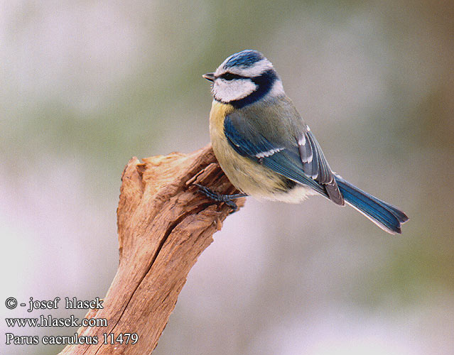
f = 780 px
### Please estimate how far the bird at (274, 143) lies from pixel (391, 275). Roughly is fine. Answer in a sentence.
The bird at (274, 143) and pixel (391, 275) sit about 0.12 m from each other.

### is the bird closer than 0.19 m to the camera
No

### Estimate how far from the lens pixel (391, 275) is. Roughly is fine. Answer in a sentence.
Along the camera's viewing axis, pixel (391, 275) is 0.42 m out.

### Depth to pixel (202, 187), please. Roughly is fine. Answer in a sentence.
Looking through the camera, pixel (202, 187) is about 0.34 m away.

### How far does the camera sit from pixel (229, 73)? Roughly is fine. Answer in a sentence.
Pixel (229, 73) sits 0.35 m from the camera.

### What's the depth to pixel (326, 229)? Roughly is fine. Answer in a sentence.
Pixel (326, 229) sits 0.44 m from the camera.

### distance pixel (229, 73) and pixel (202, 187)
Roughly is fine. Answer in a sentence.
Pixel (229, 73) and pixel (202, 187) are 0.05 m apart.

